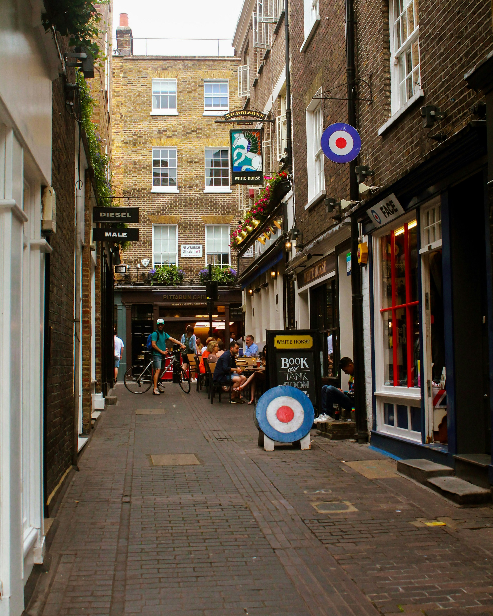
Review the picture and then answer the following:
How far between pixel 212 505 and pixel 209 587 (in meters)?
2.02

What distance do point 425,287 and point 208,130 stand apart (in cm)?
2387

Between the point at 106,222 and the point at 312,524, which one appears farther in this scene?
the point at 106,222

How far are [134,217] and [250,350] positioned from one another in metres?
7.38

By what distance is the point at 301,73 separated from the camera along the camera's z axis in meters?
14.7

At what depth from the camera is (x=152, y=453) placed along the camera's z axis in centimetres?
892

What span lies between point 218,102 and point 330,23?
19464 mm

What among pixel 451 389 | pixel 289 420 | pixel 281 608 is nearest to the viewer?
pixel 281 608

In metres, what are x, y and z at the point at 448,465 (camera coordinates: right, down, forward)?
(2.25, 1.75, 7.26)

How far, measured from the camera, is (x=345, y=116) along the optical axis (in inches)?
438

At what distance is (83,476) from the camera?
7496 millimetres

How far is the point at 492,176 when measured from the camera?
19.9 ft

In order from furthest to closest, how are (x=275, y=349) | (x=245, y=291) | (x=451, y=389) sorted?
(x=245, y=291) > (x=275, y=349) > (x=451, y=389)

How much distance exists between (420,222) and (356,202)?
194 centimetres

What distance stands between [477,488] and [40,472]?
4.13 meters

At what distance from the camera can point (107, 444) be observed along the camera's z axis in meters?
9.60

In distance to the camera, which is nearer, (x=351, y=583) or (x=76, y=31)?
(x=351, y=583)

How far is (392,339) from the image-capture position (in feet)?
30.6

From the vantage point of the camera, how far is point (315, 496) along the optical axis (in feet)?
21.6

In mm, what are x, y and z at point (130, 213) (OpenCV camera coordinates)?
(-2013, -1639, 11305)

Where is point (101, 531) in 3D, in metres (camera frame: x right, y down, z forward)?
(-1.22, 1.88, 5.50)

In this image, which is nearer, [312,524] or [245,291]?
[312,524]

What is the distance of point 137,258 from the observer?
29.2 meters
